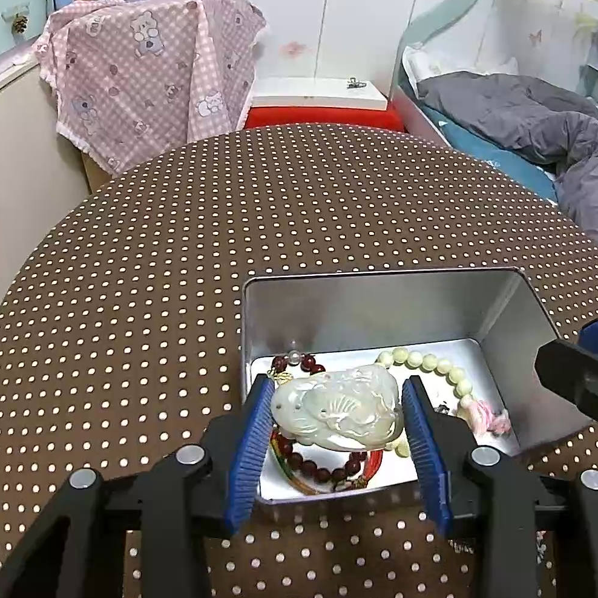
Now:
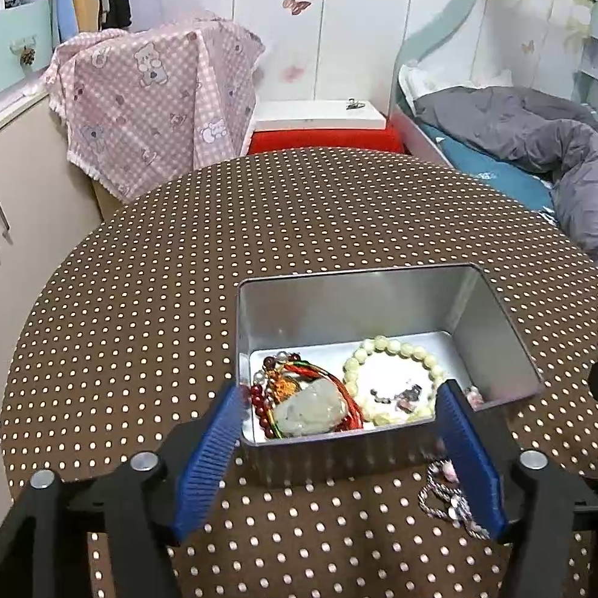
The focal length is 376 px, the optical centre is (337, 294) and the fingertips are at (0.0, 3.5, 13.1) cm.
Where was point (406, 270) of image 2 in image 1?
[439, 273]
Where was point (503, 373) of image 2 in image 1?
[536, 393]
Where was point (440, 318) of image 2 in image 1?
[470, 325]
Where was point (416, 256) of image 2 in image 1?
[437, 250]
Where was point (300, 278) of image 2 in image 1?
[315, 278]
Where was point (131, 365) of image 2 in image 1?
[114, 355]
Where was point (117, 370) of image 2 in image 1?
[99, 360]
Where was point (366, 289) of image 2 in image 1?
[388, 288]
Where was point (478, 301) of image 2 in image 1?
[516, 309]
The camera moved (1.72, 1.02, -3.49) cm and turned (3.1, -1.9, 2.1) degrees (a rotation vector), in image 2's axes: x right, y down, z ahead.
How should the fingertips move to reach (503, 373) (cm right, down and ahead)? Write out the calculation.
Same point in image 1: (536, 393)
Lens distortion: too large to triangulate
Depth by eye ≈ 19.2 cm
Right of the camera ≈ 9.2 cm
Down from the camera ≈ 4.4 cm
From the fingertips = (right, down, depth) - fingertips = (9.2, 4.4, 19.2) - (0.0, 3.5, 13.1) = (9.2, 0.9, 6.1) cm
Would the fingertips close on that exact spot? no
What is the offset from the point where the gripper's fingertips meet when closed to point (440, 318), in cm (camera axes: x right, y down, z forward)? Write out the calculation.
Same point in image 1: (470, 325)
Lens distortion: small
Corrected for the turn = (470, 325) rotated by (-3.1, 1.9, -2.1) degrees = (486, 341)
Shift in x = 486 - 440 = 46 px
Pixels from centre = 486 - 337 = 149 px
Depth = (focal length × move right - pixels from centre × move ahead) / shift = (376 × 1.72 - 149 × (-3.49)) / 46 = (646.72 - (-520.01)) / 46 = 1166.73 / 46 = 25.4 cm
Right of the camera ≈ 7.2 cm
Down from the camera ≈ 1.6 cm
From the fingertips = (right, down, depth) - fingertips = (7.2, 1.6, 25.4) - (0.0, 3.5, 13.1) = (7.2, -1.9, 12.3) cm
Would the fingertips close on that exact spot? no
